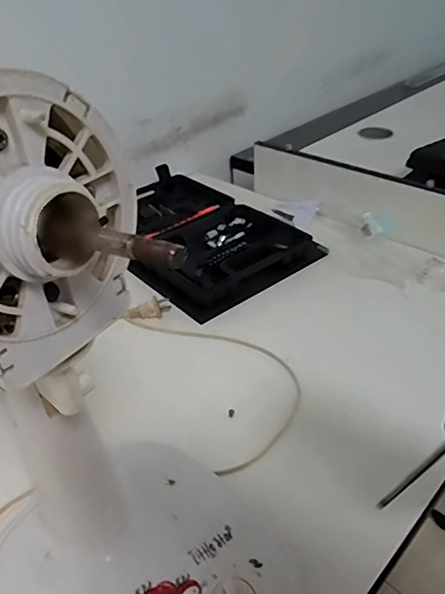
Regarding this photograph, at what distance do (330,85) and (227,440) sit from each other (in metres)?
1.10

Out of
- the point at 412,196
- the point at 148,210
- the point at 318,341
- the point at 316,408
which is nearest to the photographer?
the point at 316,408

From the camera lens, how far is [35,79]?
175 millimetres

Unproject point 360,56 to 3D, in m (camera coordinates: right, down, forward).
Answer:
(0.325, -0.565, 1.186)

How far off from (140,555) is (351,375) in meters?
0.27

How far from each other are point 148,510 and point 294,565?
11.5 centimetres

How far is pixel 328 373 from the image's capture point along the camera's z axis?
529mm

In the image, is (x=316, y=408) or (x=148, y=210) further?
(x=148, y=210)

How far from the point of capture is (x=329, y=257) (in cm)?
73.9

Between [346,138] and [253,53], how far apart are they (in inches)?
14.06

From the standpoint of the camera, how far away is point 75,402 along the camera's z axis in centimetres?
24.3

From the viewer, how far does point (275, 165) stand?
886 mm

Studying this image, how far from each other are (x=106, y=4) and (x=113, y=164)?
2.575 feet

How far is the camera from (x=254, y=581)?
1.093ft

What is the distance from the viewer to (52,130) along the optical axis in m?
0.18

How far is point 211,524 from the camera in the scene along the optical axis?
367mm

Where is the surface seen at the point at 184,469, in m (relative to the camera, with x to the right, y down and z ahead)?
(-0.032, 0.144, 0.410)

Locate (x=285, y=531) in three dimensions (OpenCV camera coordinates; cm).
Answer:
(5.3, 19.6, 40.9)

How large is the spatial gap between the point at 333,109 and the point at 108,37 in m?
0.73

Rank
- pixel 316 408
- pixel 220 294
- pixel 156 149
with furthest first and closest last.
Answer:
pixel 156 149, pixel 220 294, pixel 316 408

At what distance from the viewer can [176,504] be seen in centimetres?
38.1

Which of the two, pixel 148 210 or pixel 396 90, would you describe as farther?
pixel 396 90

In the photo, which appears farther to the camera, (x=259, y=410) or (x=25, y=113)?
(x=259, y=410)
